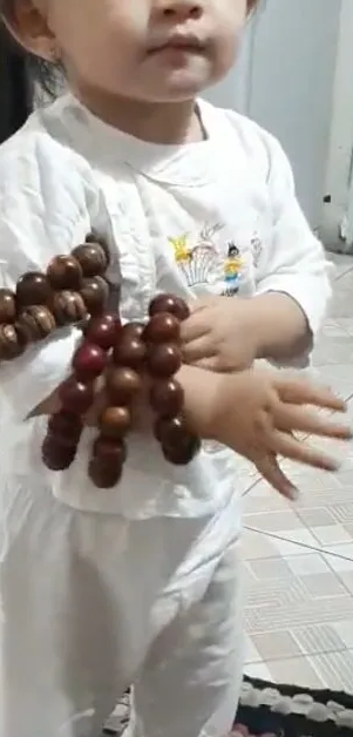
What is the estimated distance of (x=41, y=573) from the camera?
64 centimetres

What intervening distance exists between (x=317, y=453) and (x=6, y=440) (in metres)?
0.24

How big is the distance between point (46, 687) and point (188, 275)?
0.85ft

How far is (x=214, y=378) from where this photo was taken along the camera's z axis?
0.52 meters

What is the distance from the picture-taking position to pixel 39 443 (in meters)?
0.63

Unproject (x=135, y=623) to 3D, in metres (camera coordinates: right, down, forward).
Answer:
(-0.02, 0.15, 0.66)

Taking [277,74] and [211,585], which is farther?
[277,74]

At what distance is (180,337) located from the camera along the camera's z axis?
20.9 inches

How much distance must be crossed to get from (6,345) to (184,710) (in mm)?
331

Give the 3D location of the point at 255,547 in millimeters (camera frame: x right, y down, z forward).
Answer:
(86, 197, 1231)

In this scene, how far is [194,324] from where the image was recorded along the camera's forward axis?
562mm

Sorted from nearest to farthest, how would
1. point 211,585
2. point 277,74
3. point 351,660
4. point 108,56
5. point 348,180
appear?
point 108,56
point 211,585
point 351,660
point 277,74
point 348,180

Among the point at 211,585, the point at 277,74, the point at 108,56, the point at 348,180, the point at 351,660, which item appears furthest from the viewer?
the point at 348,180

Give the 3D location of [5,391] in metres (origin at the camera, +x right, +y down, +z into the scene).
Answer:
(-0.09, 0.01, 0.56)

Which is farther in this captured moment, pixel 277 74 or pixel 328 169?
pixel 328 169

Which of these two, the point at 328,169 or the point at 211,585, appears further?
the point at 328,169

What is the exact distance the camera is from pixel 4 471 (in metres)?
0.65

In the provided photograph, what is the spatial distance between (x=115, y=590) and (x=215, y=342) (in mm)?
173

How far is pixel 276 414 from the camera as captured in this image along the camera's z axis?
0.49 metres

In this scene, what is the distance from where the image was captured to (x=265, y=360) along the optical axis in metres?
0.65

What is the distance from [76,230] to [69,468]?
0.13 m

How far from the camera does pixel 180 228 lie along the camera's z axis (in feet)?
2.06

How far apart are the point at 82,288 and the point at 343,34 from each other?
1956 mm
